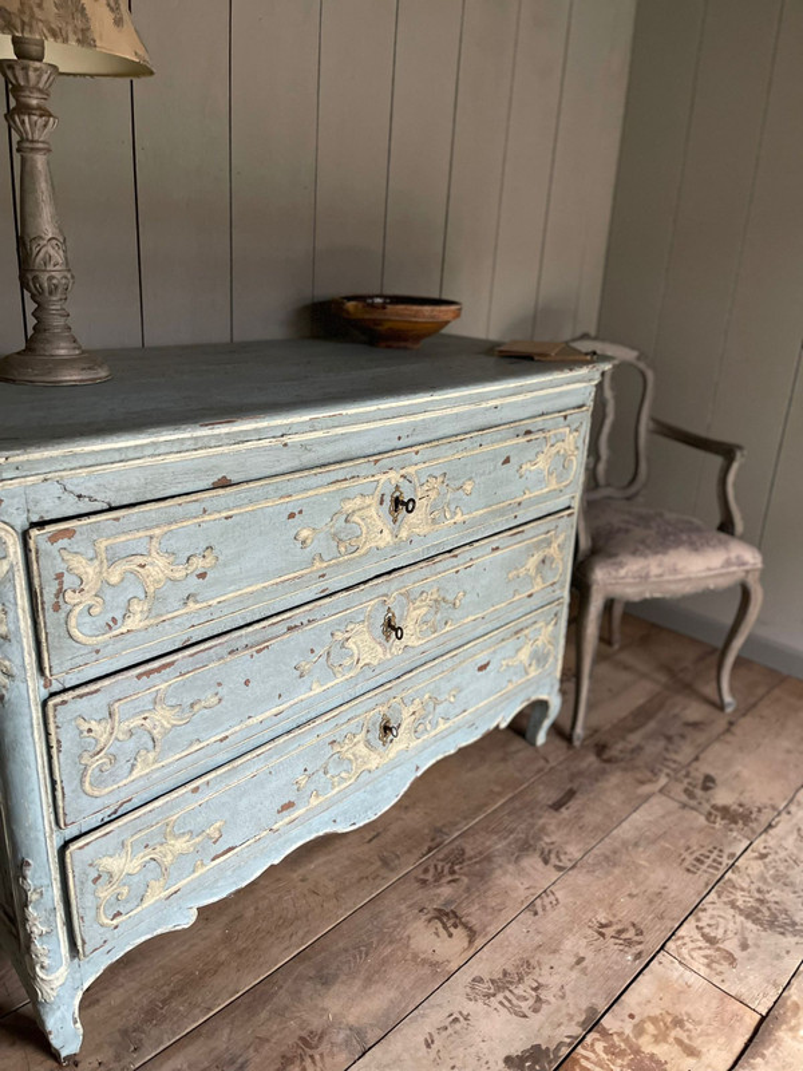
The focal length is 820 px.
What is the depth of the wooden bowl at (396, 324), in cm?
173.9
